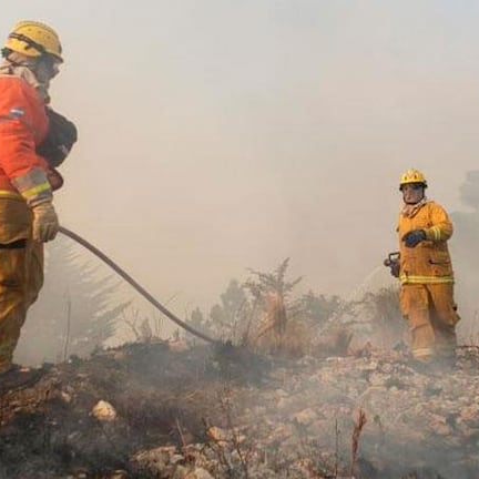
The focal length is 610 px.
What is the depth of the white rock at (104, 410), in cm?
335.4
